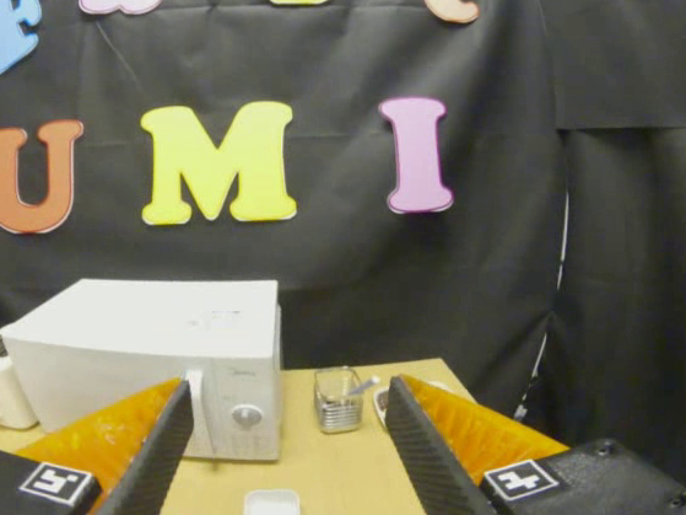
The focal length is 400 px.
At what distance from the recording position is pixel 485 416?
0.109m

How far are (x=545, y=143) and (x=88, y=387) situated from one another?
1.174m

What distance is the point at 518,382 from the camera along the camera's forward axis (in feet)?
3.493

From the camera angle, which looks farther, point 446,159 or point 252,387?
point 446,159

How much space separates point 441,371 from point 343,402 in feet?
0.906

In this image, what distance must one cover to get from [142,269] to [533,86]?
1147 mm

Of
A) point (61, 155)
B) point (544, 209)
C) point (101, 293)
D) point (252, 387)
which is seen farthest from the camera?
point (544, 209)

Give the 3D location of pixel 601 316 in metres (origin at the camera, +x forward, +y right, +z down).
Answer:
(0.843, 0.681, 0.182)

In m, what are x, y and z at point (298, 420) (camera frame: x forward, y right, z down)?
(0.648, -0.068, 0.335)

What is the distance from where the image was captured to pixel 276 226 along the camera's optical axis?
884 millimetres

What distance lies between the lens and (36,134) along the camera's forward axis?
66.2 cm

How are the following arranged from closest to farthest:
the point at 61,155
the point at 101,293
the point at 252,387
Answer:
1. the point at 252,387
2. the point at 101,293
3. the point at 61,155

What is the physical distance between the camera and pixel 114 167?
756 mm

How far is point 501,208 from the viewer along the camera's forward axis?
94.8 centimetres

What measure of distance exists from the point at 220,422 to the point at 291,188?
59.4 centimetres

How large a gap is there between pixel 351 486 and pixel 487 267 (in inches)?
27.10

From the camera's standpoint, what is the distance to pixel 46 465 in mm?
57

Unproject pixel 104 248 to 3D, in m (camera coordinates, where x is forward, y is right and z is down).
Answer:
(0.770, -0.536, -0.015)

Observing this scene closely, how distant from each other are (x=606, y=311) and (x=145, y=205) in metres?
1.174

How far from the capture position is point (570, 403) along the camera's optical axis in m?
0.925

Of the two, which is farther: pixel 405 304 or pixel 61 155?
pixel 405 304

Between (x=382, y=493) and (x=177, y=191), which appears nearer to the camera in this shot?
(x=382, y=493)

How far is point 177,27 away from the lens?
731 mm
